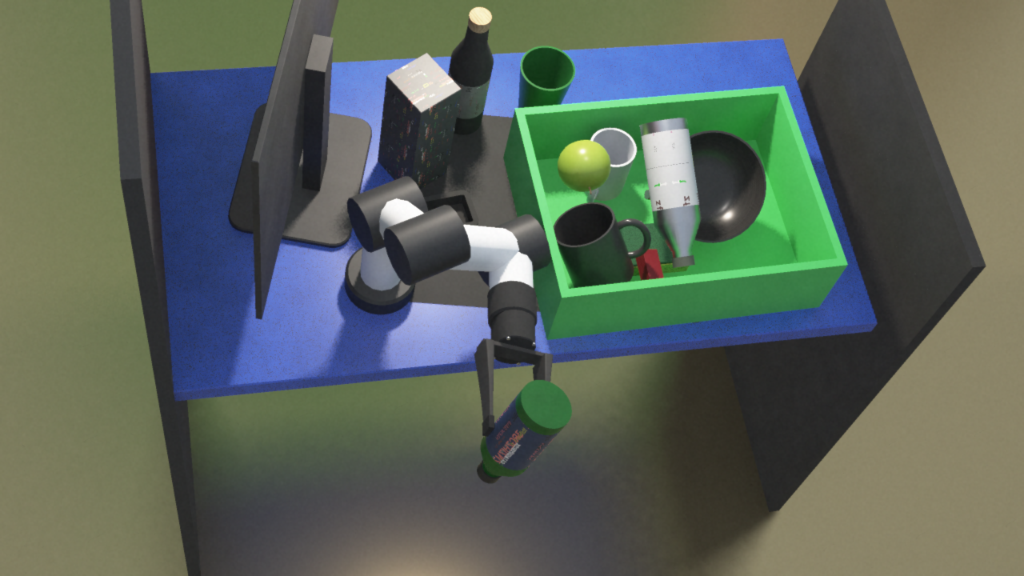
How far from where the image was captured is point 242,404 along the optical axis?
2666 mm

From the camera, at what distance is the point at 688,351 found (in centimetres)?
285.4

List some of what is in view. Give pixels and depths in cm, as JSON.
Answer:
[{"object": "monitor", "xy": [283, 146], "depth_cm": 170.5}, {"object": "bottle", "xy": [472, 71], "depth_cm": 197.7}]

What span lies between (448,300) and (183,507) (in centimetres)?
55.3

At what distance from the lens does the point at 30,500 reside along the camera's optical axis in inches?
99.29

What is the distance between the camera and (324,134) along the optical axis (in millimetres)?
1919

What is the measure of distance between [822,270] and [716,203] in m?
0.195

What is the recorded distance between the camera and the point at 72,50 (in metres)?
2.999

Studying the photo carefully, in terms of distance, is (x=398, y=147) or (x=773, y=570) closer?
(x=398, y=147)

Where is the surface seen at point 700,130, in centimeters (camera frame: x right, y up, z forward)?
(27.7, 23.1, 211.6)

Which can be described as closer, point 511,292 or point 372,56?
point 511,292

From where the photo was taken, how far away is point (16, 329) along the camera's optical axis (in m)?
2.676

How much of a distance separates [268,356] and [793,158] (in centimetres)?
78.5

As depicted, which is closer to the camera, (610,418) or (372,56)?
(610,418)

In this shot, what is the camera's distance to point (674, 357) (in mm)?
2843

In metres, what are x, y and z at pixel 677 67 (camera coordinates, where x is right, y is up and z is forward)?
(0.255, 0.340, 2.222)

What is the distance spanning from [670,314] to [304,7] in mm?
654

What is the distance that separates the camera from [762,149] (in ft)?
7.054
